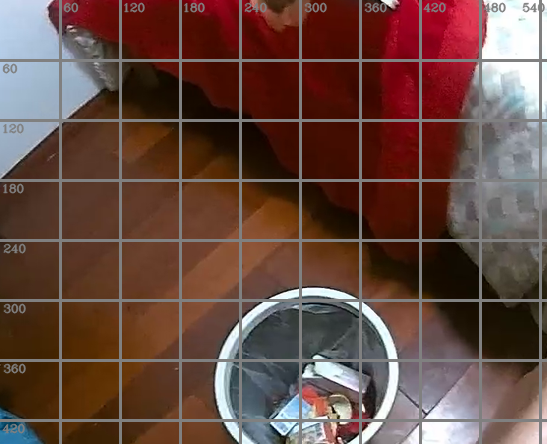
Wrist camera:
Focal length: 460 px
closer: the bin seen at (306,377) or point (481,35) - Point (481,35)
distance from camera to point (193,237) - 114.6 cm
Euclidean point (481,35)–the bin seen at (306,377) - 61.1 cm
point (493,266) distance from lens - 66.9 cm
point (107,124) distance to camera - 156.9 cm
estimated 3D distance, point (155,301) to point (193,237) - 19.4 cm
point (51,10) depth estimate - 133.3 cm
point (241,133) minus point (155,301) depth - 28.8 cm
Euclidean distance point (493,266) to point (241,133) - 85.4 cm
